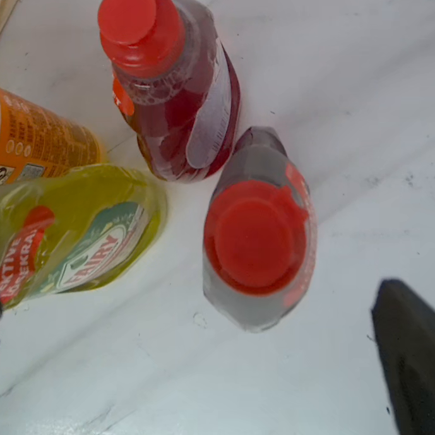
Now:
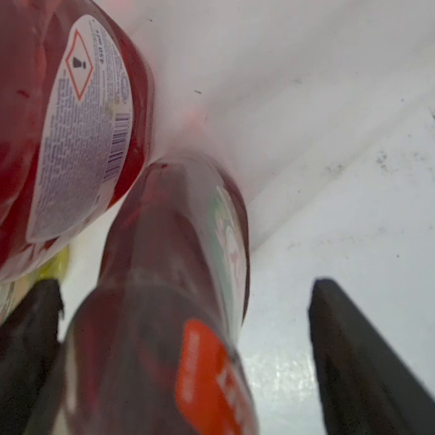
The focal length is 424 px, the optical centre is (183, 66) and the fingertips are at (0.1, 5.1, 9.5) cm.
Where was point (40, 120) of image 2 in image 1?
[207, 90]
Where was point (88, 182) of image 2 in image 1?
[207, 143]
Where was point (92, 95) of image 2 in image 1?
[219, 88]
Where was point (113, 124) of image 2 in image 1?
[222, 113]
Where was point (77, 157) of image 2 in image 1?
[207, 125]
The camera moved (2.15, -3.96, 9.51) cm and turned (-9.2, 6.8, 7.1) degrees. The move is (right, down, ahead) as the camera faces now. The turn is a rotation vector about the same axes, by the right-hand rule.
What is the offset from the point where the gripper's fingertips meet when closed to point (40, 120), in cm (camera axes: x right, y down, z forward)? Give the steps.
Match in image 1: (207, 90)
Lens distortion: small
Without the rotation = (207, 90) rotated by (9.2, -6.8, -7.1) degrees = (155, 22)
Shift in x = 155 − 40 = 115 px
Pixels from centre = 155 − 183 = -28 px
Depth = (focal length × move right − pixels from centre × move ahead) ÷ shift = (424 × 2.15 − (-28) × 9.51) ÷ 115 = (911.6 − (-266.28)) ÷ 115 = 1177.88 ÷ 115 = 10.2 cm
Right of the camera = (x − centre x) × depth ÷ focal length = (40 − 183) × 10.2 ÷ 424 = -3.4 cm
Down from the camera = (y − centre y) × depth ÷ focal length = (120 − 66) × 10.2 ÷ 424 = 1.3 cm
Offset = (right, down, depth) − fingertips = (-3.4, 1.3, 10.2) − (0.1, 5.1, 9.5) = (-3.5, -3.8, 0.7) cm
Would closing now pinch that exact spot? no
